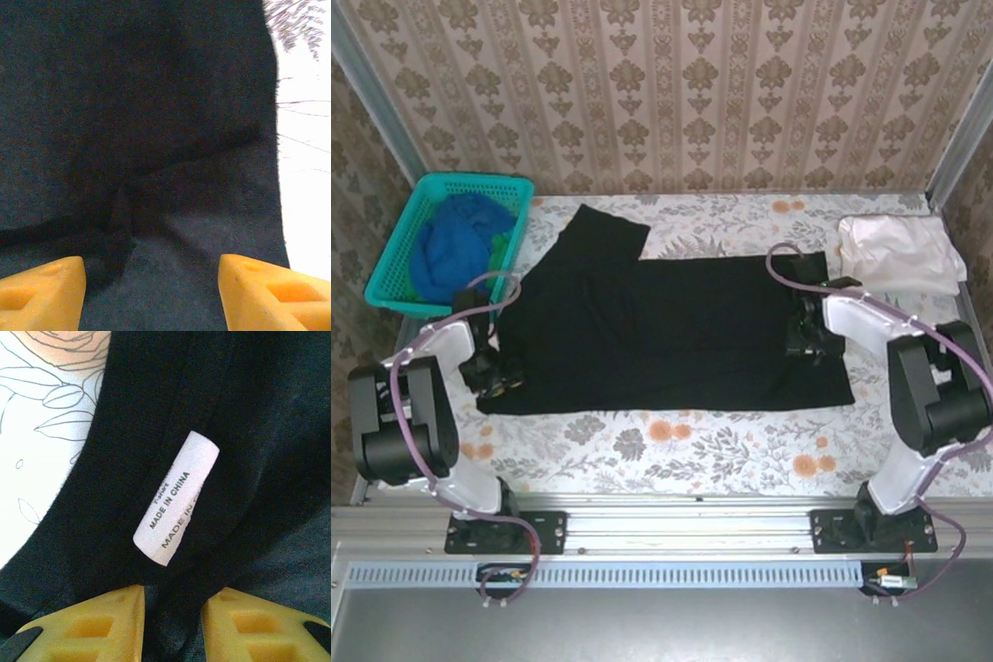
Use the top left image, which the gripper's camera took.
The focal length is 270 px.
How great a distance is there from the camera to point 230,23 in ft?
0.344

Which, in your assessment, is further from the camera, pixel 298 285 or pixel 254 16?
pixel 254 16

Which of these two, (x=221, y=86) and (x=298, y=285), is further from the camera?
(x=221, y=86)

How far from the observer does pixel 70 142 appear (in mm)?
105

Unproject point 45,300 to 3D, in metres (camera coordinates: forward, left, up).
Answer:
(0.061, 0.028, -0.032)

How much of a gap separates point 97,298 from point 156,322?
30 millimetres

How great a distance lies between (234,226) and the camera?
0.402 feet

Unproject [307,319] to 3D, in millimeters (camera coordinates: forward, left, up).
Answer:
(60, -31, -34)

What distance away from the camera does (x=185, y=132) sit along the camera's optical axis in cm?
11.1

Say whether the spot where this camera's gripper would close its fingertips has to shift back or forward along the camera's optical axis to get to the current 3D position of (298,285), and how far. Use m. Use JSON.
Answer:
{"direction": "back", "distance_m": 0.021}

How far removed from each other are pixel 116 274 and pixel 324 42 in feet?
0.436

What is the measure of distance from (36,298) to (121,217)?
54 millimetres

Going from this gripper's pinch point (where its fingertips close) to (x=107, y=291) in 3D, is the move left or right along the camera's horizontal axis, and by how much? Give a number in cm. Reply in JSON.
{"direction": "left", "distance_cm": 2.1}

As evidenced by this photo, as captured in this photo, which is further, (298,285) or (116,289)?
(116,289)

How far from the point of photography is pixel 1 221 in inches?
4.10

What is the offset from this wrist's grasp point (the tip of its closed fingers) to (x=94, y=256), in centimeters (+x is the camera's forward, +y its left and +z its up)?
(2.1, 2.6, -0.4)

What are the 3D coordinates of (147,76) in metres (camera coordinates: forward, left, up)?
(0.104, 0.007, 0.035)

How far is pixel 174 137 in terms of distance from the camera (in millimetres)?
111

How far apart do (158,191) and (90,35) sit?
6.7 centimetres

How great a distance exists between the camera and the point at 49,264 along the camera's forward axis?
0.081 meters

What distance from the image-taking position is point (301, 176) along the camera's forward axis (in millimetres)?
126

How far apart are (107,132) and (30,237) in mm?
55

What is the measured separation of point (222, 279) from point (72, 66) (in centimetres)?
9.3

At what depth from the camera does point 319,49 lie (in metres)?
0.116

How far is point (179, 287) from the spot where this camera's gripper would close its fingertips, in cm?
3.7
